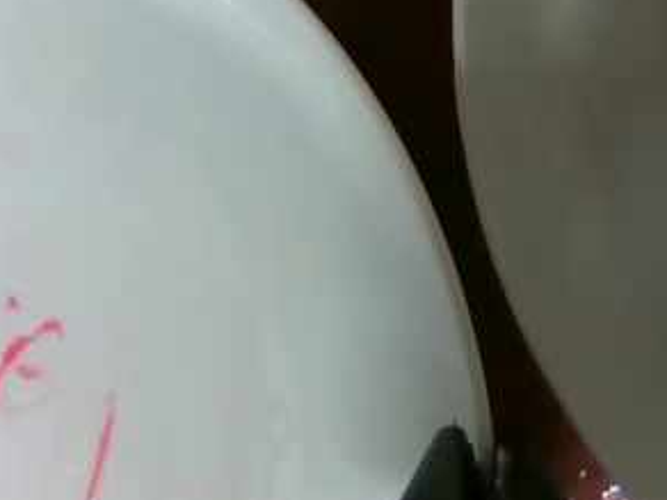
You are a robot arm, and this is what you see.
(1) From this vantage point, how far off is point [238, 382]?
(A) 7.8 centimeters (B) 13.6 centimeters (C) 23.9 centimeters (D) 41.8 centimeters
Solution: B
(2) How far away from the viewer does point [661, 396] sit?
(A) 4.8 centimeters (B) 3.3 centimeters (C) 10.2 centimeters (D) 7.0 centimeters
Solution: C
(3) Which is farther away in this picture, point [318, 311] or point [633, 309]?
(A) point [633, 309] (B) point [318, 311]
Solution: B
